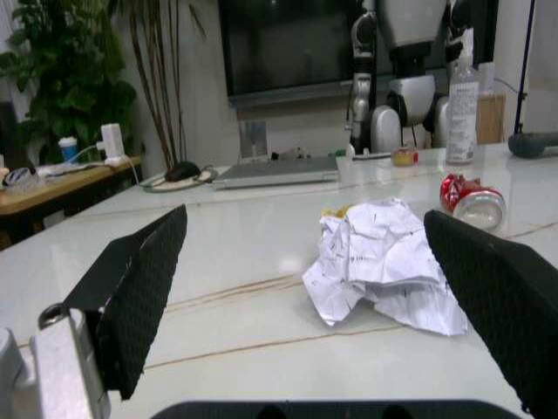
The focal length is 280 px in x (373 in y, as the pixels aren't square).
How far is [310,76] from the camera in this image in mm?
2197

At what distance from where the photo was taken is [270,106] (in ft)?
7.925

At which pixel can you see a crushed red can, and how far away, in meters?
(466,199), 0.338 meters

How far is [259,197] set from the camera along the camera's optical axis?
61.2 cm

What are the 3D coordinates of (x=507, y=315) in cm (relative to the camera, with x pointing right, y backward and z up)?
(6.8, -8.1, -2.3)

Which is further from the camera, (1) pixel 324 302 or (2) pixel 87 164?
(2) pixel 87 164

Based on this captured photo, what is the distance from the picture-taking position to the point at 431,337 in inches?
9.40

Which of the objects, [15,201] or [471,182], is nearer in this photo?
[471,182]

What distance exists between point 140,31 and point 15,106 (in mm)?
1178

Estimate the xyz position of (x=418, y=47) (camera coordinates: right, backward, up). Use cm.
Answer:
(45.2, -87.8, 38.5)

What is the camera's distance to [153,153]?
9.045ft

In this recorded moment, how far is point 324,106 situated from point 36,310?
2233 millimetres

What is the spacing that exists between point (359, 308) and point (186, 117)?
2.575 metres

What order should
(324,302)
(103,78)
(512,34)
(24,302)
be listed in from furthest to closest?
1. (103,78)
2. (512,34)
3. (24,302)
4. (324,302)

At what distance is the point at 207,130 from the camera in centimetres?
256.8

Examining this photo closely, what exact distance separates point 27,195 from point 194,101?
5.329 feet

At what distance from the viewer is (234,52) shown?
2.253 m

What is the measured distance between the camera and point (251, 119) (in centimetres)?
246.4
